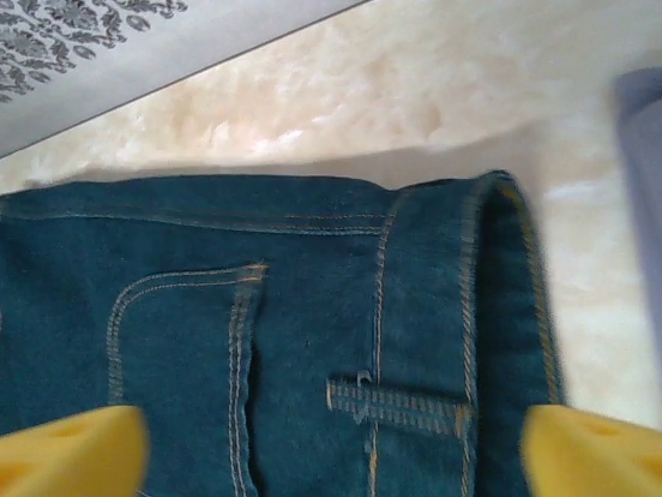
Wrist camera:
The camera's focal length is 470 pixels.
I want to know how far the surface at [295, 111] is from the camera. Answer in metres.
The surface at [295, 111] sits 0.28m from the camera.
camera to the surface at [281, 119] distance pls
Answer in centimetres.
From the lens, the surface at [281, 119] is about 28cm away.
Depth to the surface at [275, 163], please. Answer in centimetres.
In camera coordinates, the surface at [275, 163] has a depth of 28cm.
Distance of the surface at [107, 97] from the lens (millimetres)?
From where the picture was taken, the surface at [107, 97] is about 384mm away.
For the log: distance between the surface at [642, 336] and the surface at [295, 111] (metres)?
Between the surface at [642, 336] and the surface at [295, 111], the distance is 0.21m.
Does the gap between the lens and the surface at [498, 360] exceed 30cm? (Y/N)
N
